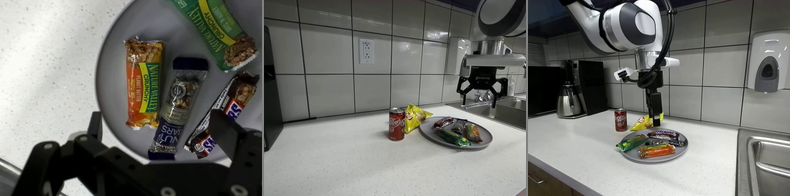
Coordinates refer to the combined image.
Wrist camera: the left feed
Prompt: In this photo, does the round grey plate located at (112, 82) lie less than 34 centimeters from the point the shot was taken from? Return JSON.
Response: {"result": true}

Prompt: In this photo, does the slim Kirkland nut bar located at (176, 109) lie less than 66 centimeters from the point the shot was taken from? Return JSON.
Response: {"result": true}

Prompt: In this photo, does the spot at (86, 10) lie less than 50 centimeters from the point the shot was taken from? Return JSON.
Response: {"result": true}

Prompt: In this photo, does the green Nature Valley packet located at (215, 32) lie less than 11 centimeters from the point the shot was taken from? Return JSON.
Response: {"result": false}

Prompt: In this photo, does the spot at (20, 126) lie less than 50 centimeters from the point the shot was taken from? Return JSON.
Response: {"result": true}

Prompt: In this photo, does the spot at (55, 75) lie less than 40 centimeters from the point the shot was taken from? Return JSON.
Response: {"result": true}

